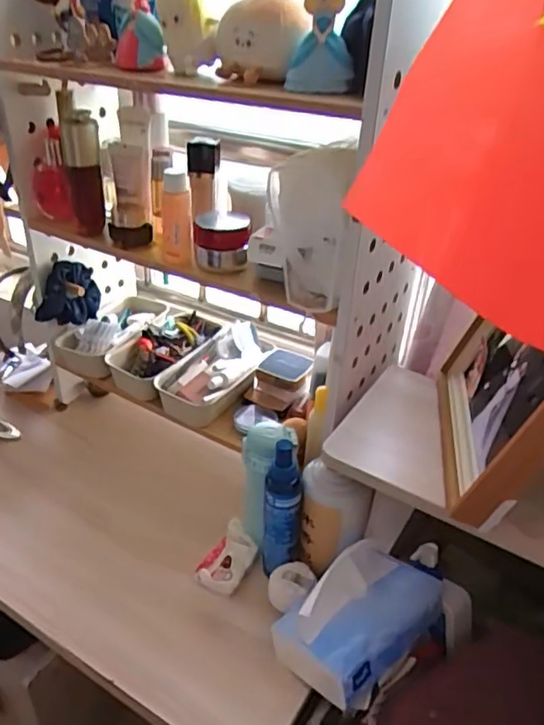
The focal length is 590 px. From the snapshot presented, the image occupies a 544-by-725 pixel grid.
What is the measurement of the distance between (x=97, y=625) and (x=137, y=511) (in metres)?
0.20

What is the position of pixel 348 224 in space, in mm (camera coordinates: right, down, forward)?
(71, -130, 579)

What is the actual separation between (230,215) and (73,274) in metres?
0.31

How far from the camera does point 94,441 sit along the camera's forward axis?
96.3 cm

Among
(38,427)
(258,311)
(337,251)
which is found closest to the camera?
(337,251)

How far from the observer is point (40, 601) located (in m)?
0.68

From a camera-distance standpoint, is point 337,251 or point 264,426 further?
point 264,426

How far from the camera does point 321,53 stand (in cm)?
56.9

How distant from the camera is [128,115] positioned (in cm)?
77.4

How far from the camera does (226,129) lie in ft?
3.01

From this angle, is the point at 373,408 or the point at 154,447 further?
the point at 154,447

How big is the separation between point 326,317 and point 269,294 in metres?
0.08

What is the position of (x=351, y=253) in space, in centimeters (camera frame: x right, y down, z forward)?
(7.7, -10.6, 59.7)

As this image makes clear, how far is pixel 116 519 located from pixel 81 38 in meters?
0.61

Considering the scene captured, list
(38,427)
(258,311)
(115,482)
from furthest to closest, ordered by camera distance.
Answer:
1. (258,311)
2. (38,427)
3. (115,482)

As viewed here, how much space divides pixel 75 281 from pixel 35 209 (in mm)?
122

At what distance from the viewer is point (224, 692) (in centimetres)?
60.2

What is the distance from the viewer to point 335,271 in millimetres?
623

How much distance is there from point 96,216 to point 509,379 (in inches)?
21.46

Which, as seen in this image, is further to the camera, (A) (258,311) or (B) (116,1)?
(A) (258,311)

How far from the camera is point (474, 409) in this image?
0.64 meters

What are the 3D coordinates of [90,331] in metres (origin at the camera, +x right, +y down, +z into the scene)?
(-0.292, -0.049, 0.936)

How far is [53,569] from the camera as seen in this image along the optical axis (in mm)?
725
